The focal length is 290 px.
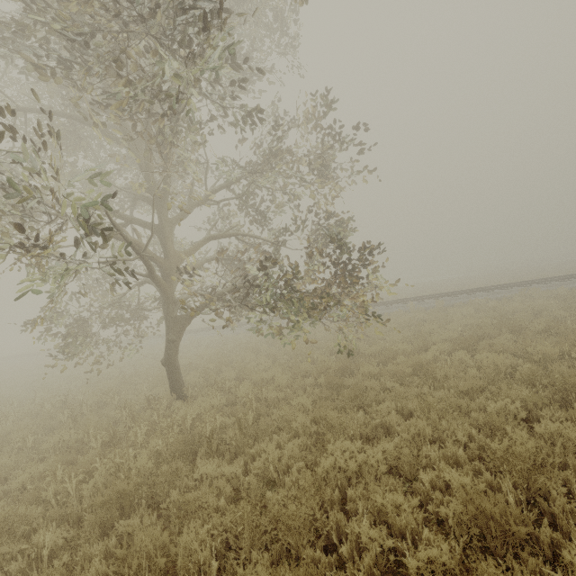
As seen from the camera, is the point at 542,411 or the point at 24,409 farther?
the point at 24,409

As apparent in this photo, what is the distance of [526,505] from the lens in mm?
3689

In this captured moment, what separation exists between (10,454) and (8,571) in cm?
371

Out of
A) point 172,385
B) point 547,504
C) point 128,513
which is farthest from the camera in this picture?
point 172,385

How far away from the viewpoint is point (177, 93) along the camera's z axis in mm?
3803

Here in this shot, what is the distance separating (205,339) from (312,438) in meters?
16.7

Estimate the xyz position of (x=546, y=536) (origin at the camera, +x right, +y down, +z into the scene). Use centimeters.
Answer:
(279, 268, 310)

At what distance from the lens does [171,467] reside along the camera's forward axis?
17.7 ft

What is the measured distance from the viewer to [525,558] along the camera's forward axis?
9.05ft

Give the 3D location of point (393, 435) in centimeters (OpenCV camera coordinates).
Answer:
(200, 279, 545)

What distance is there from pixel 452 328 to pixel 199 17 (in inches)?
508

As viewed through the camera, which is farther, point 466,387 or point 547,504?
point 466,387

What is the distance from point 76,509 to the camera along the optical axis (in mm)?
5039

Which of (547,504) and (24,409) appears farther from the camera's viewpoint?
(24,409)

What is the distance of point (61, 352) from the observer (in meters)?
9.19

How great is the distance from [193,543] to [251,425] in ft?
9.32

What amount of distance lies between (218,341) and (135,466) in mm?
14293

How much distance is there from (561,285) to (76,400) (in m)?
26.3

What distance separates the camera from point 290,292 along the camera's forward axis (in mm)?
6766

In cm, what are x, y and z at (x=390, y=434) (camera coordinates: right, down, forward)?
(204, 291, 574)

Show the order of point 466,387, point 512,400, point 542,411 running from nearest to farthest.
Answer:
point 542,411 < point 512,400 < point 466,387

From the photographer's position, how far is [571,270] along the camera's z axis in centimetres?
2636

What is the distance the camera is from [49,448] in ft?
22.5
